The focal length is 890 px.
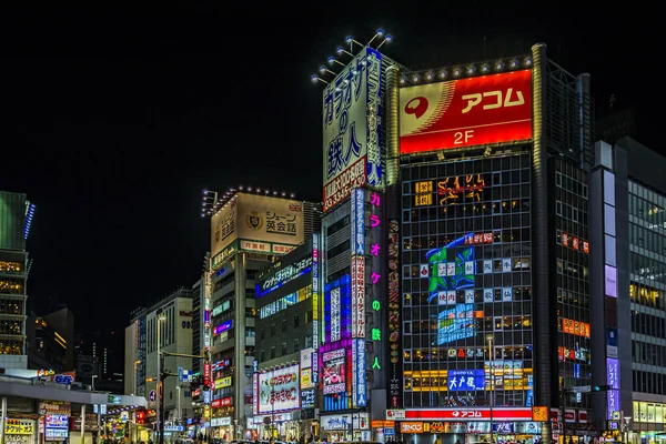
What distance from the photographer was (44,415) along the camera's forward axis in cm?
4934

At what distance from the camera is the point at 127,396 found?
69.0m

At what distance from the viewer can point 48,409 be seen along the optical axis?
50.5 meters

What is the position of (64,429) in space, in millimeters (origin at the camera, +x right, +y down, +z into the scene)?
(-15062, 11632, 50219)

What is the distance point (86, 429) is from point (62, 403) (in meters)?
15.5

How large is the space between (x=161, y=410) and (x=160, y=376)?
2771 mm

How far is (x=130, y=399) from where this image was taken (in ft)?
224

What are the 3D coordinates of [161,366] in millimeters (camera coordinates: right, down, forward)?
(-9516, 8038, 49594)

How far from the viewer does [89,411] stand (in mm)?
67562

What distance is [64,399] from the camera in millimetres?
50219

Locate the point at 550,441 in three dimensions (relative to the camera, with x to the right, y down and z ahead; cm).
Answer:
(1941, 1961, 7994)

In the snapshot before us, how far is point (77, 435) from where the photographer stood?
206 ft

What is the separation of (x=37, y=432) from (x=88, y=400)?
5362mm

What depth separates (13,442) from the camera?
4650 cm

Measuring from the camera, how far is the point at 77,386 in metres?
72.2
